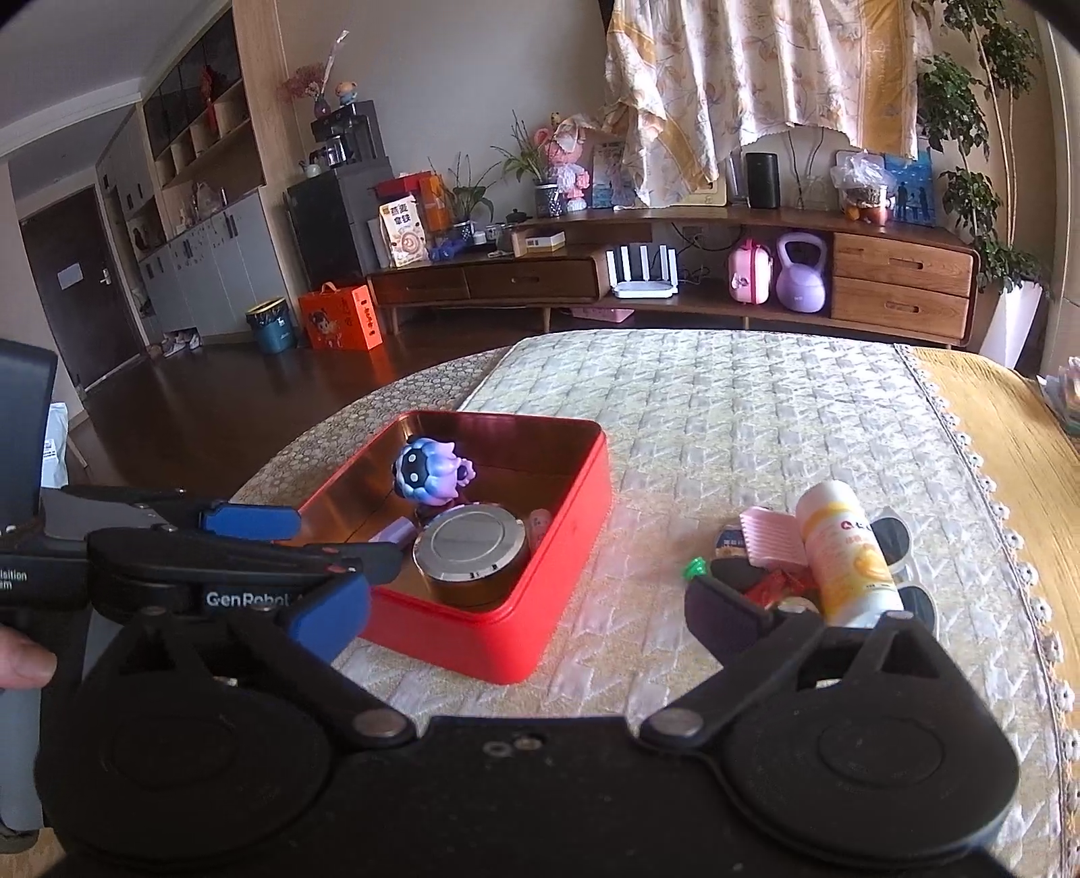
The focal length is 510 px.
Input: Keeping the round silver-lidded tin near (x=468, y=544) where it is, which way must the pink comb near (x=770, y=541) be moved to reach it, right or left?
Output: left
Input: As the image shows it, is the white-yellow bottle near (x=849, y=553) left or right of the round silver-lidded tin near (x=468, y=544)?
Output: right
Input: Find the pink comb near (x=770, y=541) in the image. Is the blue figurine near (x=433, y=474) to the right or left of it?
Output: left
Input: The red tin box near (x=511, y=647) is staying where it is; to get the blue figurine near (x=433, y=474) there, must it go farther from the camera or closer to it?
Output: closer
Input: What is the depth of the blue figurine near (x=433, y=474) relative to the white-yellow bottle near (x=849, y=553), as seen from the camera: closer or farther?
Output: farther
Input: For grasp planning: is the width of the blue figurine near (x=433, y=474) more than 4.5 cm?
Output: yes
Input: Looking at this image, is the red tin box near (x=511, y=647) placed to the right or the left of the pink comb near (x=770, y=541)?
Output: left
